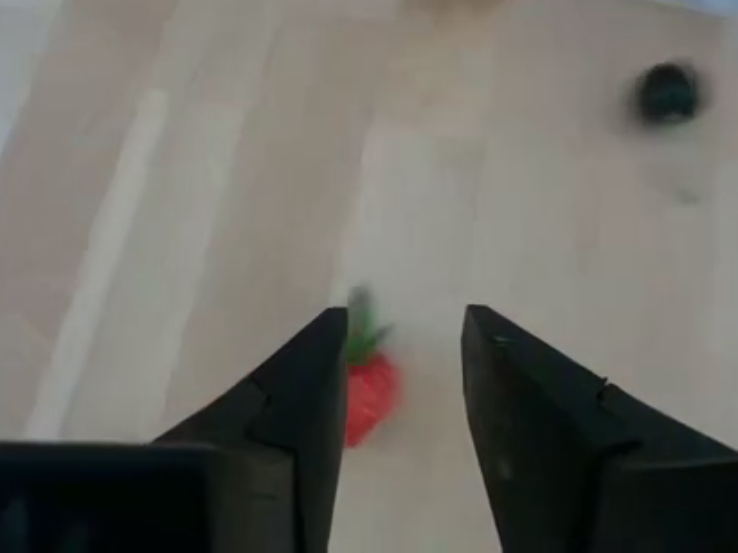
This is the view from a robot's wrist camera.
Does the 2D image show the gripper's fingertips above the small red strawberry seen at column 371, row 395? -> Yes.
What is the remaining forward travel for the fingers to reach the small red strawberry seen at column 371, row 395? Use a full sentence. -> The along-axis distance from the fingertips to the small red strawberry seen at column 371, row 395 works out to 0.06 m.
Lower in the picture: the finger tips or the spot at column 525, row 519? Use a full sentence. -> In the picture, the spot at column 525, row 519 appears lower than the finger tips.
